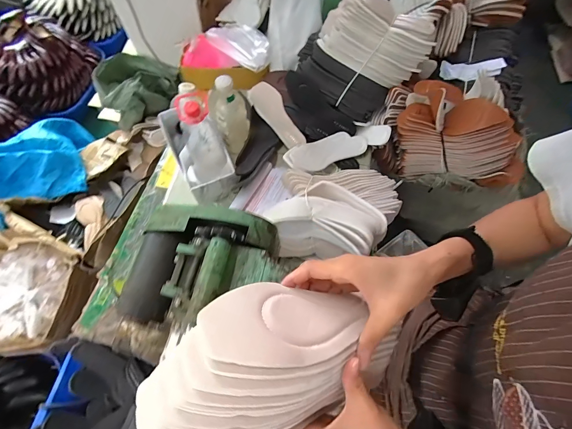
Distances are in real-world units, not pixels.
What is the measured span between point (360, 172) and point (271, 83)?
1.365 ft

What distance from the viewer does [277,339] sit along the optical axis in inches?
9.89

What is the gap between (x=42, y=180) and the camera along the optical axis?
1145 millimetres

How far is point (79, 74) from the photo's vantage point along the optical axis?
67.08 inches

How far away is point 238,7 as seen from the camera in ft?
3.124

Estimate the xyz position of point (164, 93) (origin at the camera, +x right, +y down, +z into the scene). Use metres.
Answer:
(-0.491, -0.489, 1.251)

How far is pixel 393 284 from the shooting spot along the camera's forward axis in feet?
0.930

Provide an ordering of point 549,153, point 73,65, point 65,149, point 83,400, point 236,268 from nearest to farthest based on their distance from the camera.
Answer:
point 549,153
point 236,268
point 83,400
point 65,149
point 73,65

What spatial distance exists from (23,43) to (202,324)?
1956 millimetres

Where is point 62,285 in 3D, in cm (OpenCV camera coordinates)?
(-77.9, 24.7, 107.6)

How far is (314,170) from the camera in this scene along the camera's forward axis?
82.7cm

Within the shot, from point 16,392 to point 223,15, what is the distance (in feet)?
4.528

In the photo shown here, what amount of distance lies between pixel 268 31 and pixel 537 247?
972mm

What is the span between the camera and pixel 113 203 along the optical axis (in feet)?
4.132

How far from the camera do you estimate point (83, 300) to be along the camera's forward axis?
1002 millimetres

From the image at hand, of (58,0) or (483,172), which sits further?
(58,0)

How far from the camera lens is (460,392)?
1.261ft

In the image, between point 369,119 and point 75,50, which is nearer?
point 369,119

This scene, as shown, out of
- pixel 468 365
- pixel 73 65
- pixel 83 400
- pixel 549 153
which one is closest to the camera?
pixel 549 153

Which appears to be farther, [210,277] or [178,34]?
[178,34]

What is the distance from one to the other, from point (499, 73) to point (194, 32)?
3.003 ft

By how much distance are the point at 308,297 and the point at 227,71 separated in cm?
84.0

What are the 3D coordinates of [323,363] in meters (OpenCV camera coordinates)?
(0.031, 0.124, 0.257)
